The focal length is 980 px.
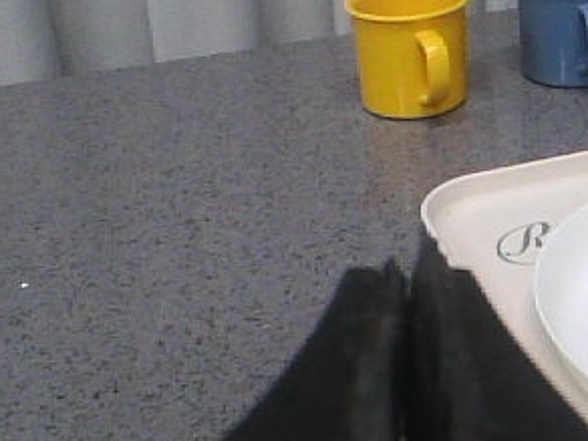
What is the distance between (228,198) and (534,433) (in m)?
0.47

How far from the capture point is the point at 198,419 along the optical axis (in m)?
0.39

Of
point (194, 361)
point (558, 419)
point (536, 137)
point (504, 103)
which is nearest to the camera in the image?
point (558, 419)

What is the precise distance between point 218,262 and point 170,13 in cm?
31.1

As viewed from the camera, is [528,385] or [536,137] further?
[536,137]

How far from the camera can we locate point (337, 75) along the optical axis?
69.1 cm

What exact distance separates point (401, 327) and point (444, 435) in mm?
23

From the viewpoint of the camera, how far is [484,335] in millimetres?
101

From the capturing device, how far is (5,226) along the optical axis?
548 mm

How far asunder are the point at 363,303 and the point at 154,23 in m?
0.66

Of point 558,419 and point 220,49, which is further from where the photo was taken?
point 220,49

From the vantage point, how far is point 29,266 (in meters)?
0.51

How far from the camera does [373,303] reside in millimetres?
111

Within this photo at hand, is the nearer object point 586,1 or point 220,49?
point 586,1

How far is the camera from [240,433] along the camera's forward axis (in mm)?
84

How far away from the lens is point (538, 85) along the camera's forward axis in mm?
625

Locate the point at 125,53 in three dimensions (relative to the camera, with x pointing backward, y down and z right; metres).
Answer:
(-0.759, -0.127, -0.127)

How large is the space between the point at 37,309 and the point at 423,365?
0.39 meters

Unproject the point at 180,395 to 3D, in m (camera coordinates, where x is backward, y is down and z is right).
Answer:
(-0.400, 0.067, -0.043)

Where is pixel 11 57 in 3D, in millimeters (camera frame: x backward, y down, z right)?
(-734, -118, -202)

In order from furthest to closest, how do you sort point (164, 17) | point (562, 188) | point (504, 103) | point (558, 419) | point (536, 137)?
point (164, 17) > point (504, 103) > point (536, 137) > point (562, 188) > point (558, 419)

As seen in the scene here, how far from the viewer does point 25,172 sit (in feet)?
1.99

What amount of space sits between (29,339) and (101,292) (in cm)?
3.9
